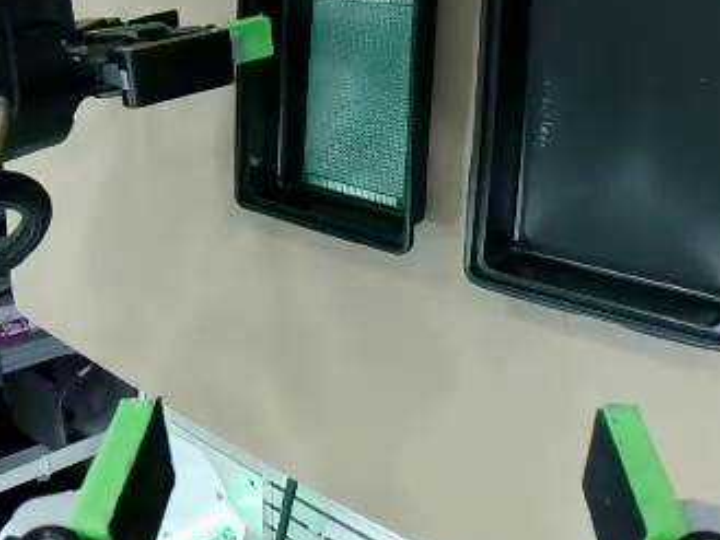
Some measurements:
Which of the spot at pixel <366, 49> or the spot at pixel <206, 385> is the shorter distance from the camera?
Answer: the spot at pixel <366, 49>
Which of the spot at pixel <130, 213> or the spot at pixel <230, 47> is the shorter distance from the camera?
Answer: the spot at pixel <230, 47>
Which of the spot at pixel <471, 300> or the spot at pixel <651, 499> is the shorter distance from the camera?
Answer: the spot at pixel <651, 499>
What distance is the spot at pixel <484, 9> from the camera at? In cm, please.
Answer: 34.4 cm
